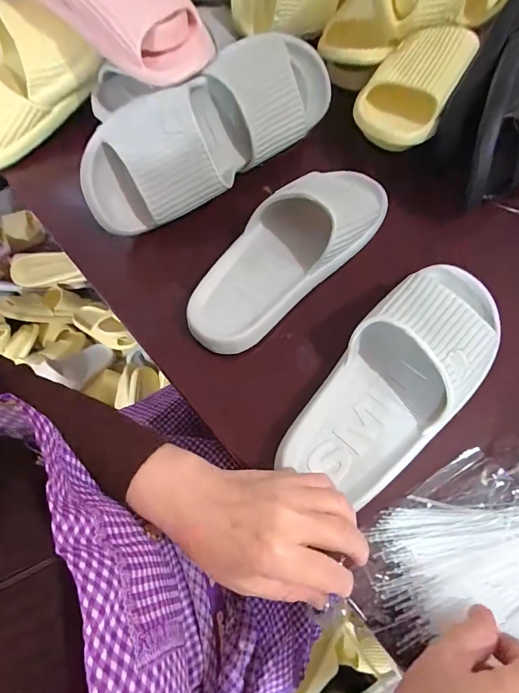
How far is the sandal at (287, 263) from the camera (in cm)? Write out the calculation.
Endpoints: (192, 335), (368, 176)
Physical span: about 24.2 cm
Span in the image = sqrt((368 - 192)^2 + (335 - 176)^2) = 237 px
Focal length: about 380 px
Depth = focal length * physical span / span in the image = 380 * 24.2 / 237 = 38.8 cm
